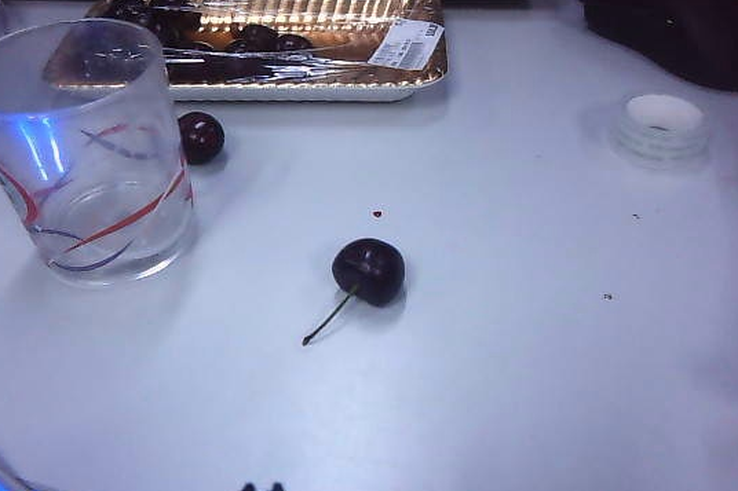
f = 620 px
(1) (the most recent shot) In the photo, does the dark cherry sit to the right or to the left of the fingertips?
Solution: left
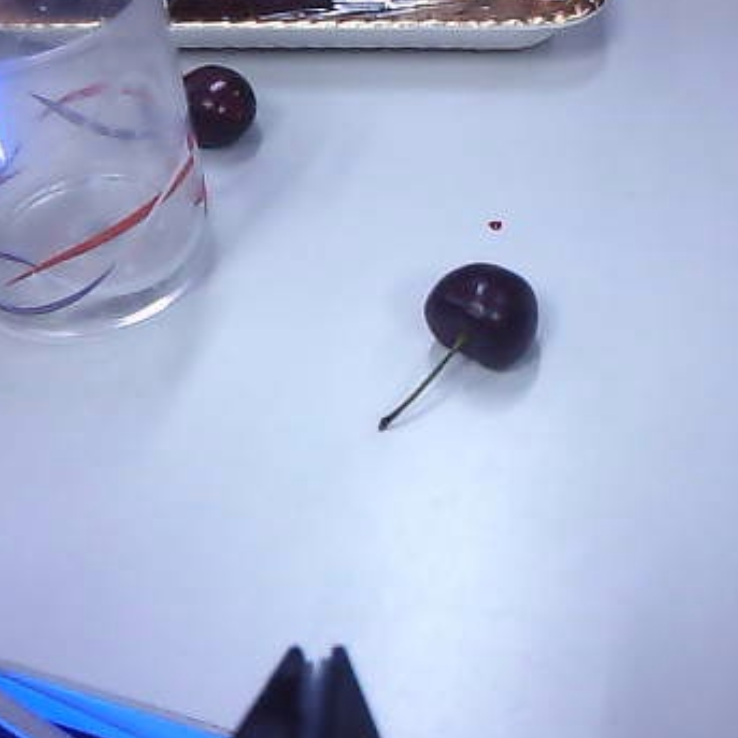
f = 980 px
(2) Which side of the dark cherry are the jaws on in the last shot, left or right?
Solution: right
